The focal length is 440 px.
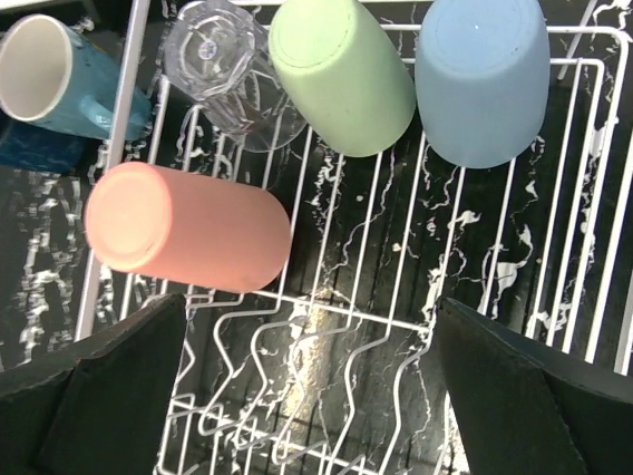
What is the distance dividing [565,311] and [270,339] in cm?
22.2

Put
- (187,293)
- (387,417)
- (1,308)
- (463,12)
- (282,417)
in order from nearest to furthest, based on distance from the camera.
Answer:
1. (463,12)
2. (387,417)
3. (282,417)
4. (187,293)
5. (1,308)

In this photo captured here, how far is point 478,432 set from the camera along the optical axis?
0.109 m

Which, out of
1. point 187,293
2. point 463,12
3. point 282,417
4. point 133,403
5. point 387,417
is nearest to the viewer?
point 133,403

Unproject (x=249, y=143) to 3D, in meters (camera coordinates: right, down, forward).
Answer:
(-0.053, -0.073, 0.344)

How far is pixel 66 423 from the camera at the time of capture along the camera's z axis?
0.255 feet

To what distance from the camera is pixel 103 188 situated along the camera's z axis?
0.241 metres

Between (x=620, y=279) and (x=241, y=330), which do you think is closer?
(x=620, y=279)

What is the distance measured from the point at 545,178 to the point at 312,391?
0.774 ft

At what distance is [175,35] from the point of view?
290 millimetres

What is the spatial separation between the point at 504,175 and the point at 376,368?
0.171 meters

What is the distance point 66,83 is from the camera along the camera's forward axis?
1.058 ft

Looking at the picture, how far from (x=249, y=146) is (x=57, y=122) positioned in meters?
0.153

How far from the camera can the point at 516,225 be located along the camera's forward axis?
0.309 m

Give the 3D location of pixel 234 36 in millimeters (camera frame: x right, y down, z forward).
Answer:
(-51, -126, 276)

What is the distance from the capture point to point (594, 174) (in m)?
0.296

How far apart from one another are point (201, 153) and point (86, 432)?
343mm

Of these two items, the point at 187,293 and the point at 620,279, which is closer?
the point at 620,279

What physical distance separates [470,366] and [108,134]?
0.371m

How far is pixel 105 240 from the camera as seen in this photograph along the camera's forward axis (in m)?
0.237

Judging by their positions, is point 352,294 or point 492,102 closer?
point 492,102

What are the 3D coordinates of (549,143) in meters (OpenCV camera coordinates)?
(0.163, -0.066, 0.306)

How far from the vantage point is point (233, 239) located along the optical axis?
273mm
